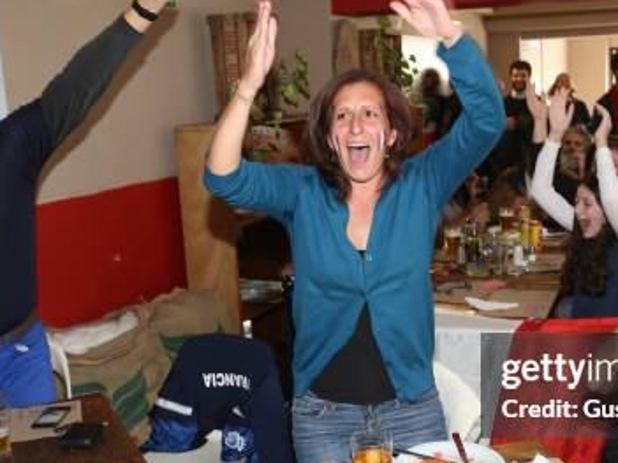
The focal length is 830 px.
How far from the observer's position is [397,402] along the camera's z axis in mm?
2159

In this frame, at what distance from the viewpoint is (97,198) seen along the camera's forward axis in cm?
485

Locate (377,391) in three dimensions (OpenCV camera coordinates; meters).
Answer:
(0.18, 0.42, 2.14)

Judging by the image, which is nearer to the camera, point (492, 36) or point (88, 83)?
point (88, 83)

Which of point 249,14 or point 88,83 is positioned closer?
point 88,83

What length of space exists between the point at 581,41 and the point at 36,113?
15732 mm

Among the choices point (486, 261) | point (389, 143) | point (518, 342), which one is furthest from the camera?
point (486, 261)

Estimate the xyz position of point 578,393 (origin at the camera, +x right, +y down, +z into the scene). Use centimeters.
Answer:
(81, 49, 244)

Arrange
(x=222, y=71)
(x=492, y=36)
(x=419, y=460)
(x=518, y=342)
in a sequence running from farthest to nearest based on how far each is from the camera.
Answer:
(x=492, y=36), (x=222, y=71), (x=518, y=342), (x=419, y=460)

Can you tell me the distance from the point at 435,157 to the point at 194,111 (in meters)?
3.75

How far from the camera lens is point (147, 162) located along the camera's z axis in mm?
5262

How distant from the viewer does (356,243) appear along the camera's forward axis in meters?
2.16

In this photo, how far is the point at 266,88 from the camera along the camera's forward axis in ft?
18.8

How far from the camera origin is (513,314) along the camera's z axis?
352 centimetres

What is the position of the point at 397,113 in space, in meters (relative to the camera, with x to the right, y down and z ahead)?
(0.24, -0.31, 2.22)

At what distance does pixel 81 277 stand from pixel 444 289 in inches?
80.6

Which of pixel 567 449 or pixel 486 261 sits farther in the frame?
pixel 486 261

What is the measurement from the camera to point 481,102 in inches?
81.4

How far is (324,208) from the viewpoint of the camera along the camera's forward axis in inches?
85.9

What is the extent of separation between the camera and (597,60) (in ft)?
54.8

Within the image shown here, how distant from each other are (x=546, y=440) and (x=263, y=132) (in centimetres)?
335

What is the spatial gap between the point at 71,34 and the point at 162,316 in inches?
63.0

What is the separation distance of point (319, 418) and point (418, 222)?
572 millimetres
